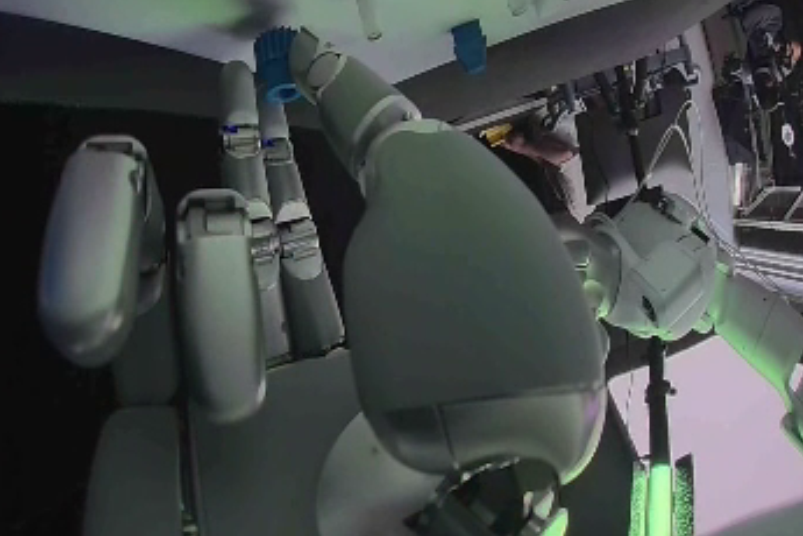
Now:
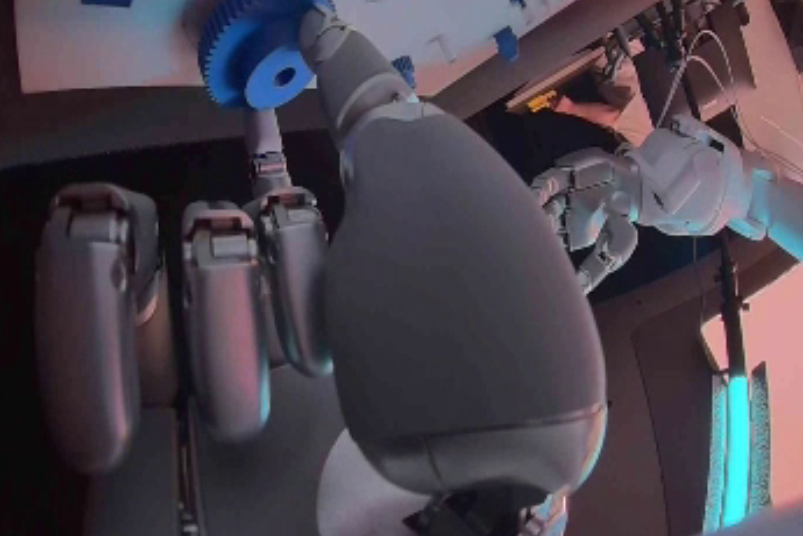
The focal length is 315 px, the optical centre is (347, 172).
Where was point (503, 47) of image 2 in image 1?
[464, 54]
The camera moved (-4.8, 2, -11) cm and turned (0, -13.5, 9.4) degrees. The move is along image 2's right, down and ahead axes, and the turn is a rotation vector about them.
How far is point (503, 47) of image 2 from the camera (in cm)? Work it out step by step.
In image 1: (464, 54)
Lens distortion: too large to triangulate
Estimated depth ≈ 26.9 cm
